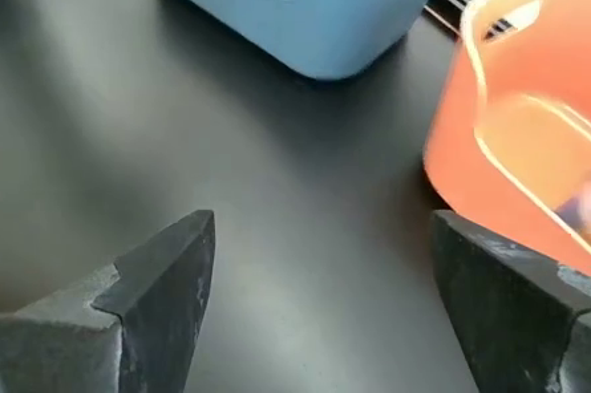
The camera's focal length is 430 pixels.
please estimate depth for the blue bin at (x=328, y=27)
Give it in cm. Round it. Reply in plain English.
It's 30 cm away.
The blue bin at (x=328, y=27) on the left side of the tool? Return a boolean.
False
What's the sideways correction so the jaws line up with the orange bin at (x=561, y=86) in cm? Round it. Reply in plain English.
21 cm to the right or so.
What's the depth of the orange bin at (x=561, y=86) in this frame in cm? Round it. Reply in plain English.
Somewhere near 34 cm.
